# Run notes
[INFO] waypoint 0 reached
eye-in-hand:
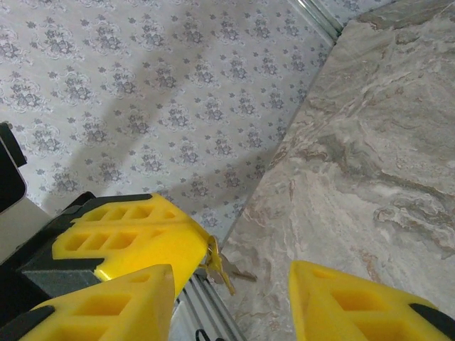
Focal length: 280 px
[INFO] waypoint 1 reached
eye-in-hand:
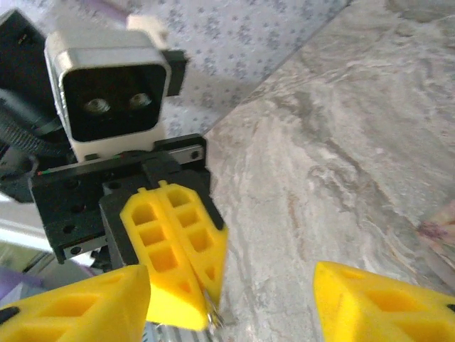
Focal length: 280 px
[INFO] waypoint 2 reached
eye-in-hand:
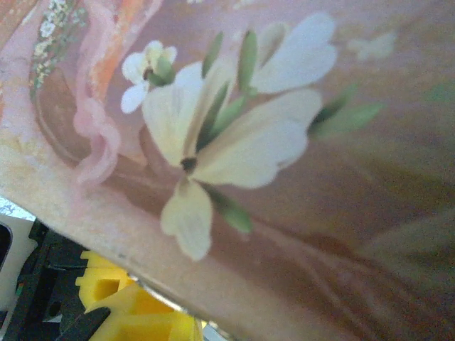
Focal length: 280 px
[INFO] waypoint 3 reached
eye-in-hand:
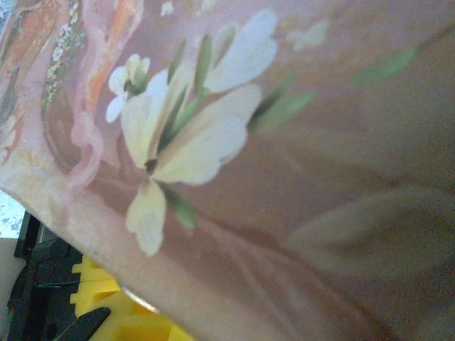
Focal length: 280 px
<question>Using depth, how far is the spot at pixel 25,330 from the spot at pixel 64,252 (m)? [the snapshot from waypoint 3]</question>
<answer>0.031m</answer>
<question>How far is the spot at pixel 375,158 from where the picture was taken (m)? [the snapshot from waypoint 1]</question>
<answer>0.426m</answer>
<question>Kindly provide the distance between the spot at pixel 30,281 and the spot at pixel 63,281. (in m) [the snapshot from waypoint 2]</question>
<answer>0.014m</answer>
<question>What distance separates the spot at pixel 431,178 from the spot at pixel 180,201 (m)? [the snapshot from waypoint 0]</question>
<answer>0.487m</answer>
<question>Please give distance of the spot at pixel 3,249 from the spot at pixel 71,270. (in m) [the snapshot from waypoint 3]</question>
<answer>0.031m</answer>
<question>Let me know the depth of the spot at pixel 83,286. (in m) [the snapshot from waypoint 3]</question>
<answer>0.109m</answer>
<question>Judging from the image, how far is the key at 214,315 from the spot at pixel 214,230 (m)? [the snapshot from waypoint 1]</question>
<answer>0.037m</answer>
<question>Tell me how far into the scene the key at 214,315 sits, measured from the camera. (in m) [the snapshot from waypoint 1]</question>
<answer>0.112m</answer>
